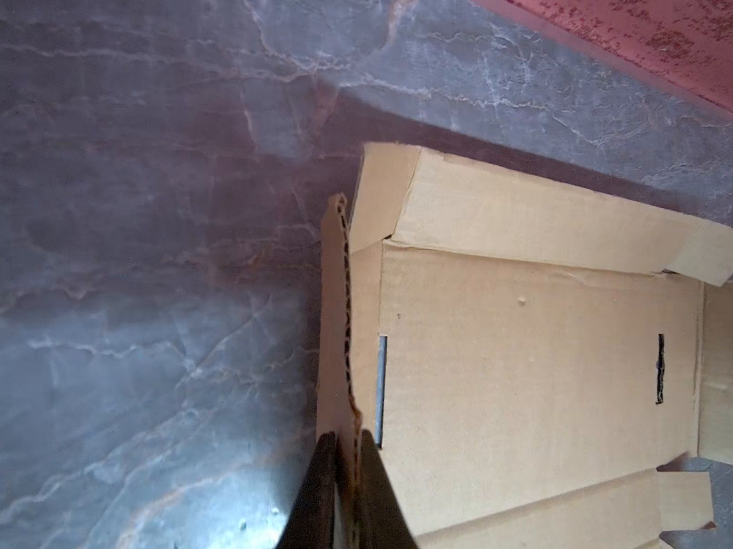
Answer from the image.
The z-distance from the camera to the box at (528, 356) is 21.5 centimetres.
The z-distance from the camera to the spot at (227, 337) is 14.0 centimetres.
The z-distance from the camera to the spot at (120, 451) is 12.2 centimetres.
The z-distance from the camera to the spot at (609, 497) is 25.2 centimetres.
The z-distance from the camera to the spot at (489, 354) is 20.1 centimetres.
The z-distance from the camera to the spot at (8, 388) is 10.7 centimetres.
